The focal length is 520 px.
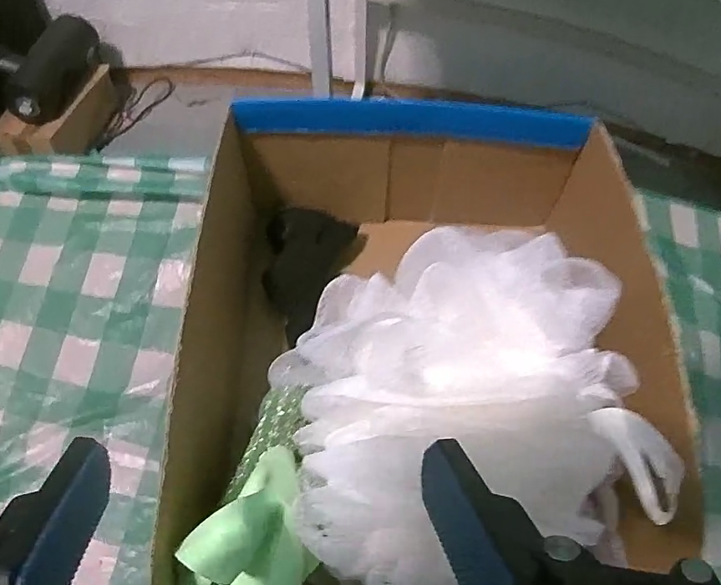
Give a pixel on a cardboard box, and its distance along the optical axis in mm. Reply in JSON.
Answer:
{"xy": [181, 379], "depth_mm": 200}

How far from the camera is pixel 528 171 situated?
1.046 feet

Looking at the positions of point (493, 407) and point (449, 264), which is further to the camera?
point (449, 264)

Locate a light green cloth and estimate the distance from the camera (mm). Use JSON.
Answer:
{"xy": [250, 571], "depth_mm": 180}

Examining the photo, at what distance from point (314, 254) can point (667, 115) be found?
3.052 ft

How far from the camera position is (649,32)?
71.4 centimetres

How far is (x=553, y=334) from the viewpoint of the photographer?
0.602 ft

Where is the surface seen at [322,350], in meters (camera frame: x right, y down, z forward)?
(-0.014, 0.022, 0.191)

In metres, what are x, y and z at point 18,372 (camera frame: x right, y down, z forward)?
(-0.241, 0.057, 0.303)

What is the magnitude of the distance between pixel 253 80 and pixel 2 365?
837mm

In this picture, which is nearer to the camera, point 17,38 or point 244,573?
point 244,573

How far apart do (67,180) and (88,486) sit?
356 mm

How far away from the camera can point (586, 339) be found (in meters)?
0.20

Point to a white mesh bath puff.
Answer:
(466, 354)

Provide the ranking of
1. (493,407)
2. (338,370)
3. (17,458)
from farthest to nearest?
(17,458), (338,370), (493,407)

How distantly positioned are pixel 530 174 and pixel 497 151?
1.26 inches

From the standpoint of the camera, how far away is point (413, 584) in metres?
0.15

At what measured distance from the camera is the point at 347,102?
0.28m

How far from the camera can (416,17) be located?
808 mm

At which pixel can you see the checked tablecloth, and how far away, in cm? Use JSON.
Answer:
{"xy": [33, 330], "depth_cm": 31.9}

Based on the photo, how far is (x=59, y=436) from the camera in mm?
287
